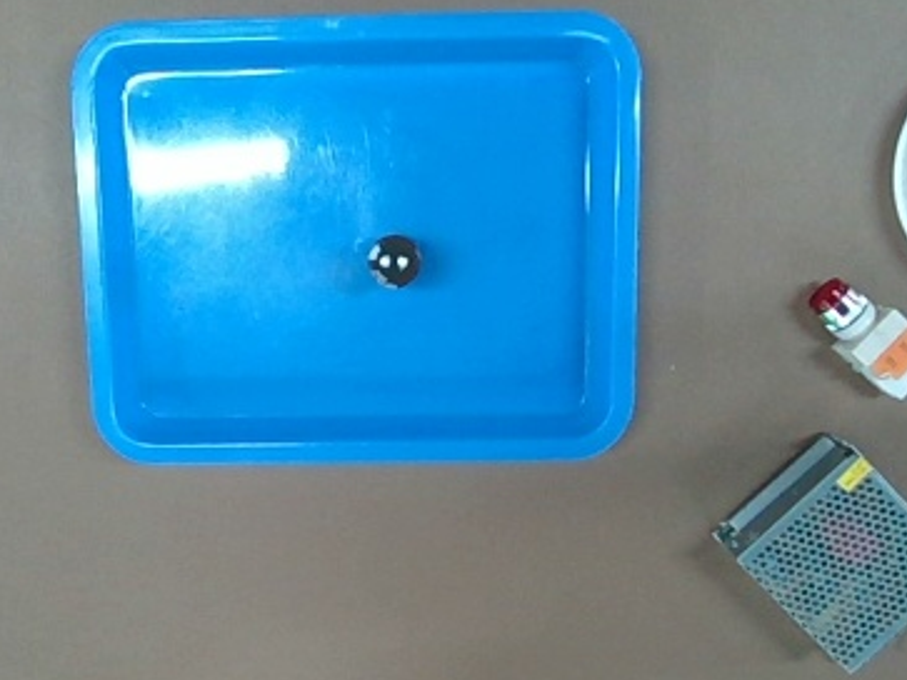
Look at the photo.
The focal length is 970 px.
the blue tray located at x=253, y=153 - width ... 13 in.
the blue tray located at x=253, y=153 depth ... 24 in.
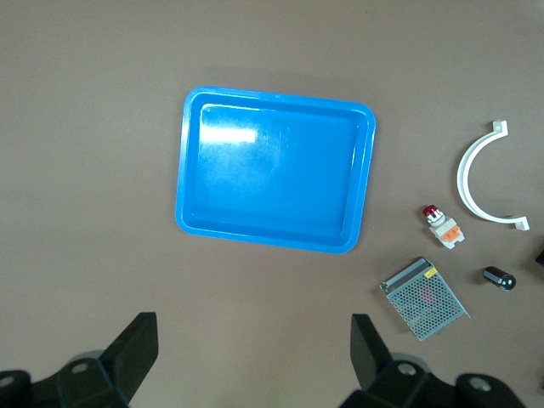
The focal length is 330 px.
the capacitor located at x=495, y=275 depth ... 23 in.
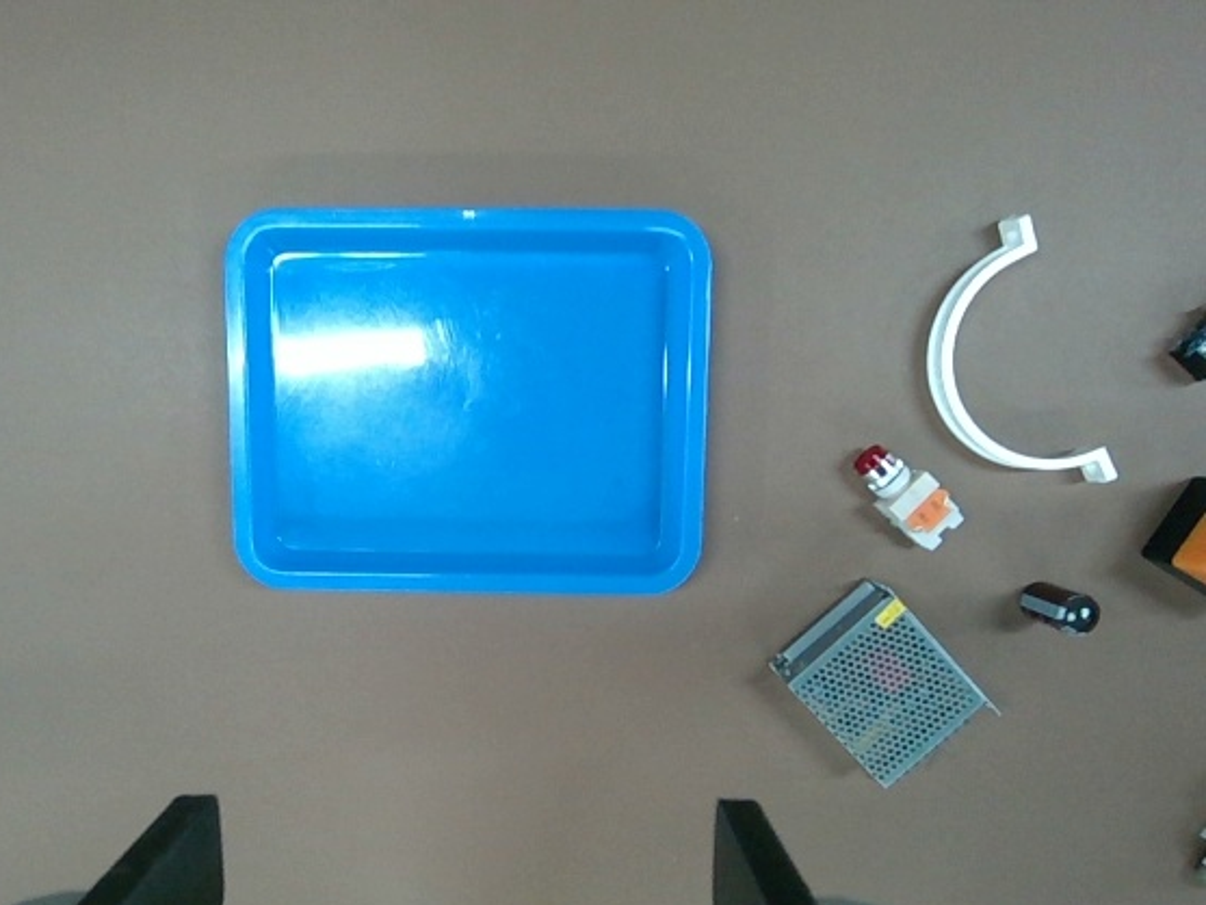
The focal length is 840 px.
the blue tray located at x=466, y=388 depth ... 24 in.
